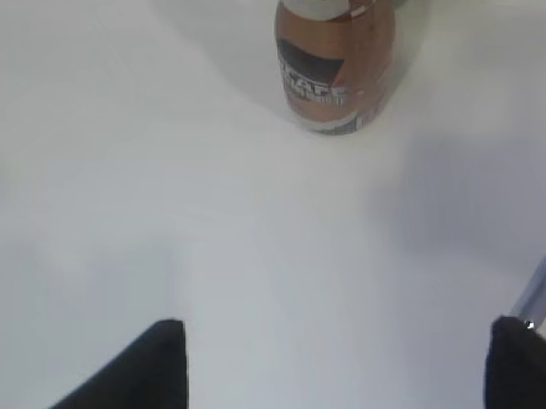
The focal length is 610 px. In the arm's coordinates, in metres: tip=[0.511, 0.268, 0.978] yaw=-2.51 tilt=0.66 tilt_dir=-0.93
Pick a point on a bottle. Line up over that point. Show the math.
Bottle: at (333, 21)
Where the gripper would land: (332, 374)
Gap right in the image ≈ -0.001 m
Gap up in the image ≈ 0.139 m
Image right, in the arm's axes = (cos(yaw), sin(yaw)) = (cos(-2.51), sin(-2.51)) = (-0.807, -0.590)
Image up, in the arm's axes = (-sin(yaw), cos(yaw)) = (0.590, -0.807)
Move = gap right × image right + gap up × image up = -0.001 × (-0.807, -0.590) + 0.139 × (0.590, -0.807) = (0.083, -0.112) m
New position = tip + move = (0.511, 0.268) + (0.083, -0.112) = (0.594, 0.156) m
Length of the move = √(0.083² + (-0.112)²) = 0.139 m
Lined up already (within 0.02 m)? 0.139 ≥ 0.02, so no
